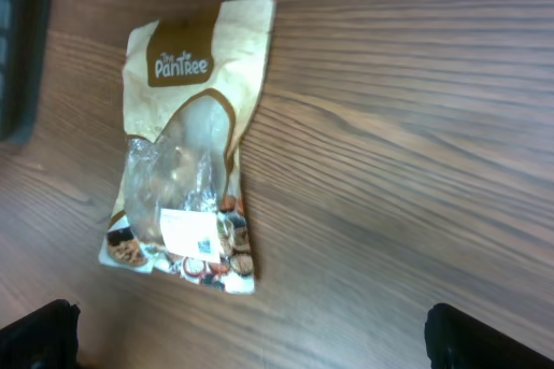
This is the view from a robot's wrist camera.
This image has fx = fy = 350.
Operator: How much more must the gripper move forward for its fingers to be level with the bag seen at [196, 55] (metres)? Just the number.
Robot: 0.225
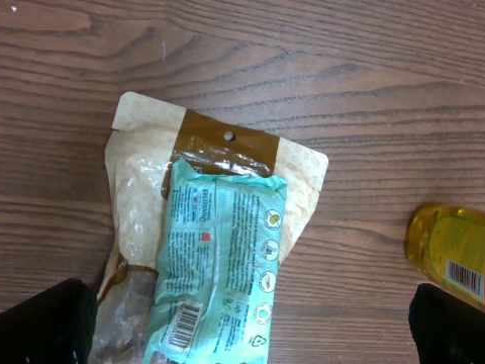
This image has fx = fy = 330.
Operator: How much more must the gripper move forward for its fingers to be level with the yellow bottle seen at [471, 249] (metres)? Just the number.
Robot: 0.109
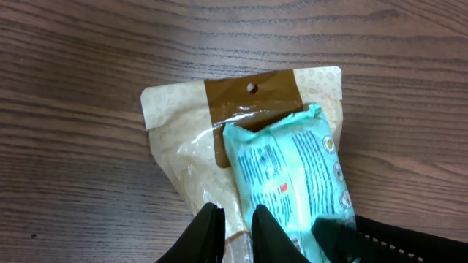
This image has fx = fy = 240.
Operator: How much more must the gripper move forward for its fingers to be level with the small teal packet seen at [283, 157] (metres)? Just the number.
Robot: 0.058
